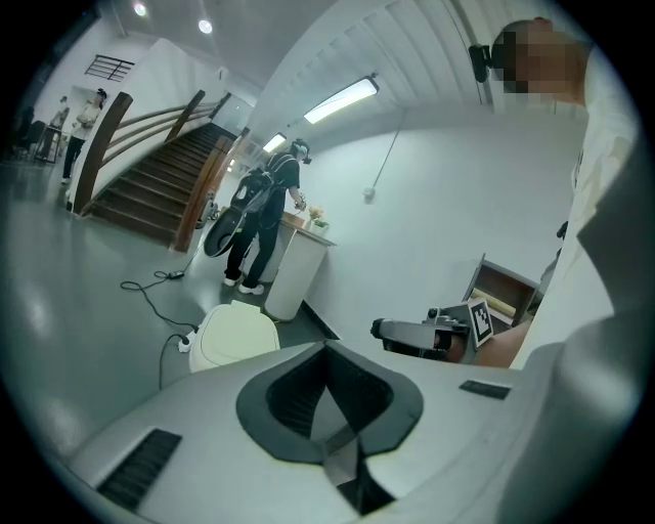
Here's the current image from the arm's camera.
Operator: In this picture, how far from the camera is pixel 307,295? (Unit: meters)
Robot: 1.646
Operator: How far into the scene is pixel 451,313, counting from the camera? (Unit: meters)
Robot: 0.202
Operator: what is distance of pixel 455,202 to the camera
(Unit: meters)
Robot: 0.840
